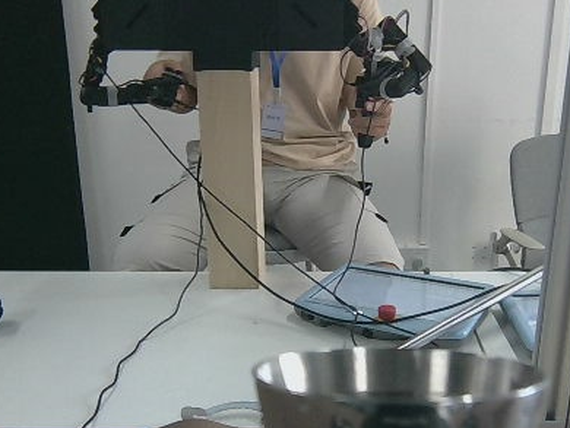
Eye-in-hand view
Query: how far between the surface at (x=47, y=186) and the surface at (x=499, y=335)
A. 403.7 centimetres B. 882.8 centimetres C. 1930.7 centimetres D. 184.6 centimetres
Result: D.
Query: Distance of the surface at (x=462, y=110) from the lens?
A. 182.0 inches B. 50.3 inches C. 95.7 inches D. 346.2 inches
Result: C.
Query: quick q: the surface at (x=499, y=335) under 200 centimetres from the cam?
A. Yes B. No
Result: A.
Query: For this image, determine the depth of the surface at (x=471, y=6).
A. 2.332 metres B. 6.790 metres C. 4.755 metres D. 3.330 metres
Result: A.
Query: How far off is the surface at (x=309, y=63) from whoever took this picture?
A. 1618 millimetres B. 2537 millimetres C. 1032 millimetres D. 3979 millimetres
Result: A.
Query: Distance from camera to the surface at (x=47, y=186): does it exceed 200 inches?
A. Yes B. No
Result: B.
